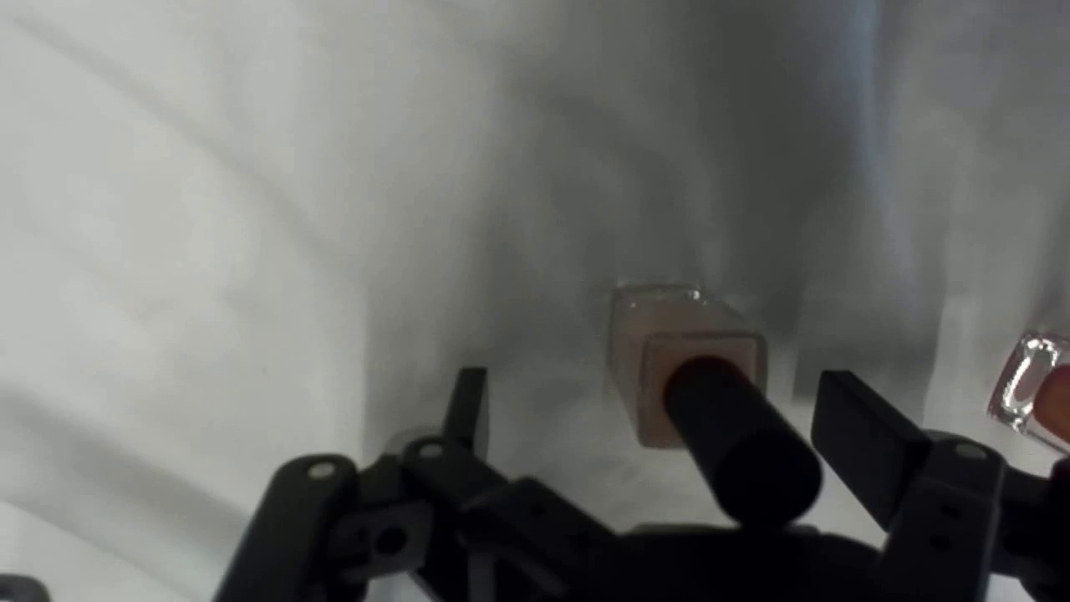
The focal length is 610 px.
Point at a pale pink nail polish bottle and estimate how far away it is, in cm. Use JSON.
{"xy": [660, 360], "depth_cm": 12.5}
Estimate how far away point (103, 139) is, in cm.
15.2
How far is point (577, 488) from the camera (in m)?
0.180
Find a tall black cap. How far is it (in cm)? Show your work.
Position in the image: (744, 444)
Edge pixels: (701, 474), (777, 410)
Span in the image = sqrt((777 - 701)^2 + (474 - 410)^2) = 99 px
True span: about 1.6 cm
Depth = focal length * true span / span in the image = 610 * 1.6 / 99 = 9.9 cm
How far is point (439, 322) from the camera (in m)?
0.166
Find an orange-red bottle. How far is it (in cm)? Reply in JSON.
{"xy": [1028, 385], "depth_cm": 16.9}
